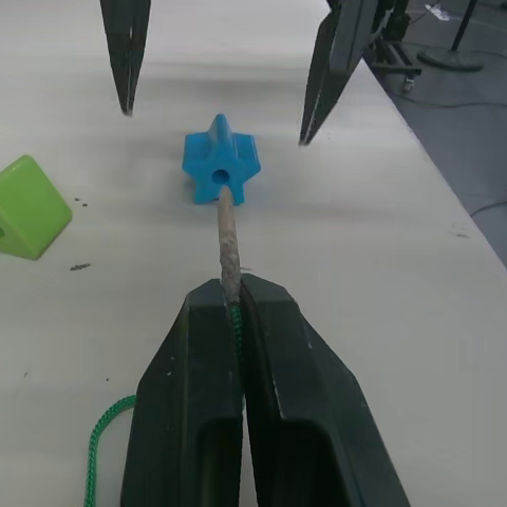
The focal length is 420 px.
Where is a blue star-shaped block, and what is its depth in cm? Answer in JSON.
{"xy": [221, 157], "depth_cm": 17.4}
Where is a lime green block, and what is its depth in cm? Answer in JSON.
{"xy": [19, 210], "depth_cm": 15.3}
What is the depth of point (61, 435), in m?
0.11
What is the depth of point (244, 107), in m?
0.27
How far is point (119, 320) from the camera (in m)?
0.14
